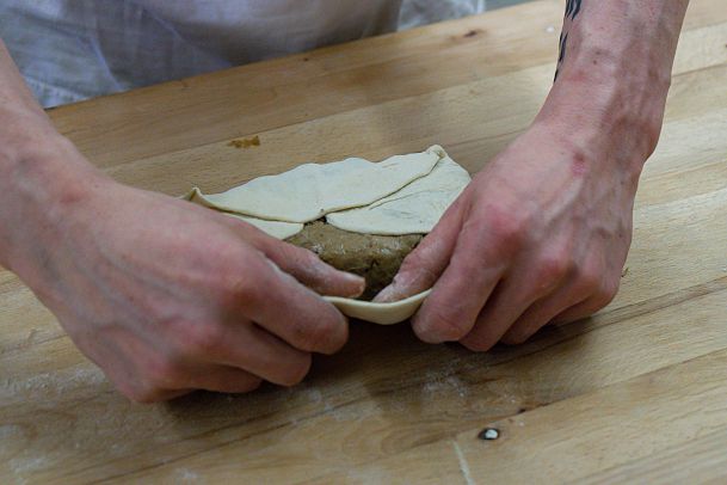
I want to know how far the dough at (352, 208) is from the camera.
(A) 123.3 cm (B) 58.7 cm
(B)
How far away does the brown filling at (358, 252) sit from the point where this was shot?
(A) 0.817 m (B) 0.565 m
(B)
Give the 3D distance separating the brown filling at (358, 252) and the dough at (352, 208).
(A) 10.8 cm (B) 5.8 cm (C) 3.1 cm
(C)
